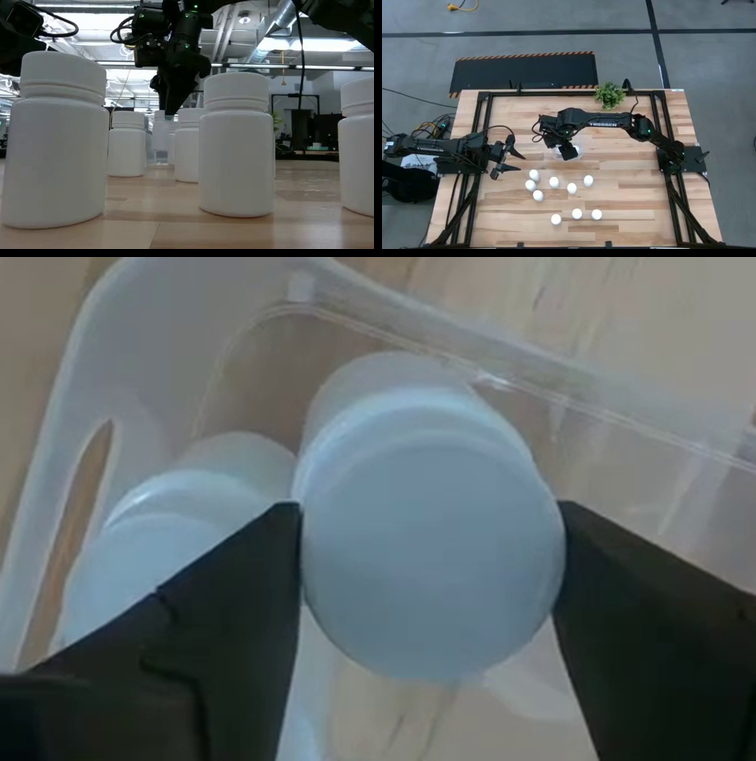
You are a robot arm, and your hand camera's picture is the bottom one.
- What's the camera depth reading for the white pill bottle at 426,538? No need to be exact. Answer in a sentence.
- It's roughly 10 cm from the lens.
